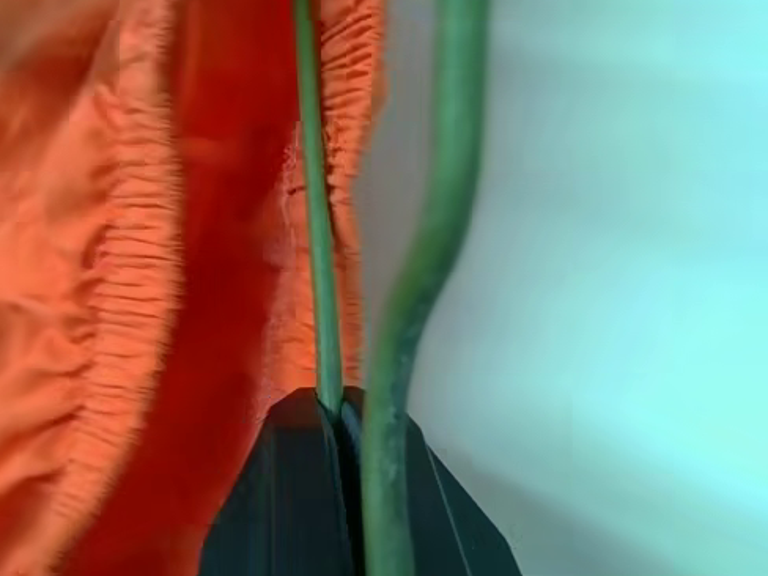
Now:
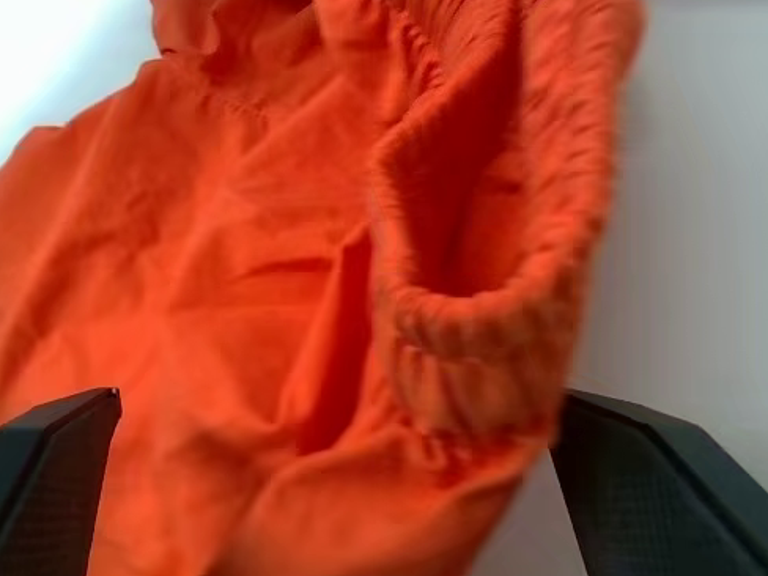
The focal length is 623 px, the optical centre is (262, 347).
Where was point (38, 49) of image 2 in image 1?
out of view
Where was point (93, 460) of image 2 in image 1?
on the gripper
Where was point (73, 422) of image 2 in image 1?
on the gripper
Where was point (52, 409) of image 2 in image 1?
on the gripper
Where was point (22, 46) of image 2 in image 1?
out of view
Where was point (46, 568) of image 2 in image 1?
on the gripper
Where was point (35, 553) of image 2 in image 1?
on the gripper
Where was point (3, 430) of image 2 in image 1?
on the gripper
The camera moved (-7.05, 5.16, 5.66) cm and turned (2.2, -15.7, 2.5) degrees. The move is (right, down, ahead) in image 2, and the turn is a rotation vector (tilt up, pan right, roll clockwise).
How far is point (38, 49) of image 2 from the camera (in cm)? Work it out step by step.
Same point in image 1: out of view, so can't triangulate
Estimated depth ≈ 37.6 cm
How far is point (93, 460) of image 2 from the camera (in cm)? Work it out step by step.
Same point in image 1: it moves with the camera, so can't triangulate
Estimated depth ≈ 9.1 cm
